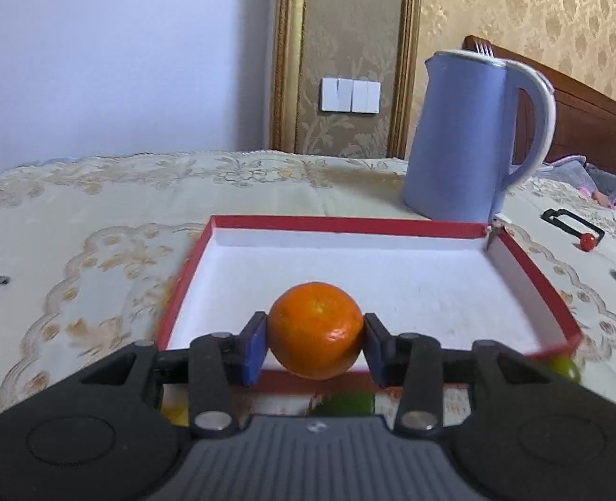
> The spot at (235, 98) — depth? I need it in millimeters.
Looks like 877mm.
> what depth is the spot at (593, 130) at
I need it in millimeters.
It's 1201mm away.
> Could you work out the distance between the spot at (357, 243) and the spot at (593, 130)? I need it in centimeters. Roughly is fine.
It comes to 166cm.
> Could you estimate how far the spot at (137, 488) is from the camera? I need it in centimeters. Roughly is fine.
I'd estimate 4cm.
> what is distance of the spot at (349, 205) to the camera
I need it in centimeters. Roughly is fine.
Somewhere near 47cm.
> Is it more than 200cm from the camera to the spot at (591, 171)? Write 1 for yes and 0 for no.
0
